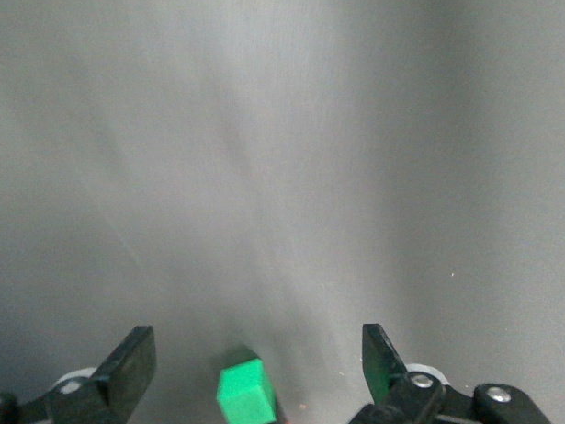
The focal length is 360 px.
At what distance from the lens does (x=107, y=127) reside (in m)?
0.263

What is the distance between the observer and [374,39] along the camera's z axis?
0.890 feet

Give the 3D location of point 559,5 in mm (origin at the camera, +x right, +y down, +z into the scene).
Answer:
(218, -163, 281)

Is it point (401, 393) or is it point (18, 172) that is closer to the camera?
point (401, 393)

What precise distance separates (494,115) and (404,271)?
0.494 feet

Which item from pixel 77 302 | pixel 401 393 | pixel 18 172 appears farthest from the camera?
pixel 77 302

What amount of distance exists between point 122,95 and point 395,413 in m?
0.264

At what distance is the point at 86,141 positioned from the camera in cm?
26.3

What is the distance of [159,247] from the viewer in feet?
0.938

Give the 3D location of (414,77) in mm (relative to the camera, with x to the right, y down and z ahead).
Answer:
(104, -106, 280)

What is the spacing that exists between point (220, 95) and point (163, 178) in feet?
0.252

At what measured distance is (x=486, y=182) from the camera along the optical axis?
0.998ft

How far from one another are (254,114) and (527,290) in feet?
0.967

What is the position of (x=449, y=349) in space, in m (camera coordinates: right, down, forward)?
(0.157, 0.129, 0.331)

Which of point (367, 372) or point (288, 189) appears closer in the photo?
point (367, 372)

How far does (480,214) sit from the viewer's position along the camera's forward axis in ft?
1.014

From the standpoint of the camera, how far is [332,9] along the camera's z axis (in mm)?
265

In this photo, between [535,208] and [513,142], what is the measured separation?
6.4 centimetres

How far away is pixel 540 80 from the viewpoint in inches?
11.48

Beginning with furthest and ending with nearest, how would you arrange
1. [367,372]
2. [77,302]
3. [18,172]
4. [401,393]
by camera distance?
[77,302]
[18,172]
[367,372]
[401,393]

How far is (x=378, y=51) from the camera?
27.3 centimetres

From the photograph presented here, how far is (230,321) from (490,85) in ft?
0.956

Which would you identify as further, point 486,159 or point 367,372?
point 486,159
